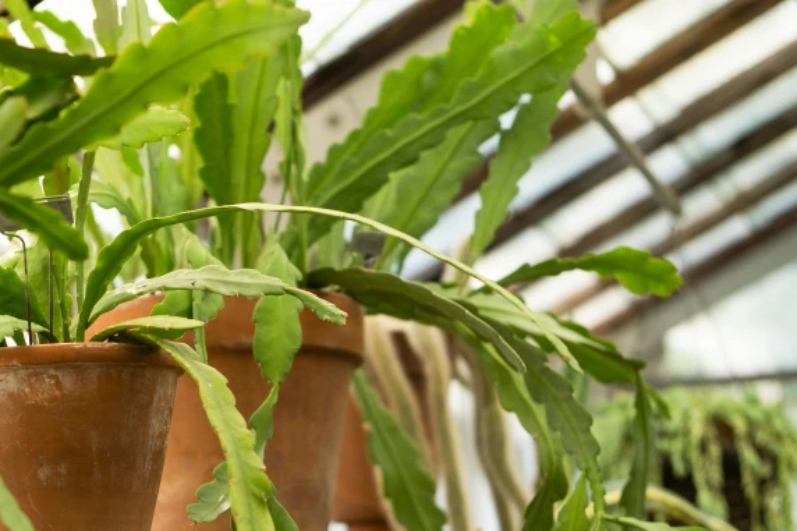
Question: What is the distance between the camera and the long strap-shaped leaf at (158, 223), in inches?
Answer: Close to 52.8 in.

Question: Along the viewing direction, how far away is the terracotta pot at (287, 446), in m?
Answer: The terracotta pot at (287, 446) sits about 1.576 m away.

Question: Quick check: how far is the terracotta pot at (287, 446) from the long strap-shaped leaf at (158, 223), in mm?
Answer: The distance is about 309 mm.

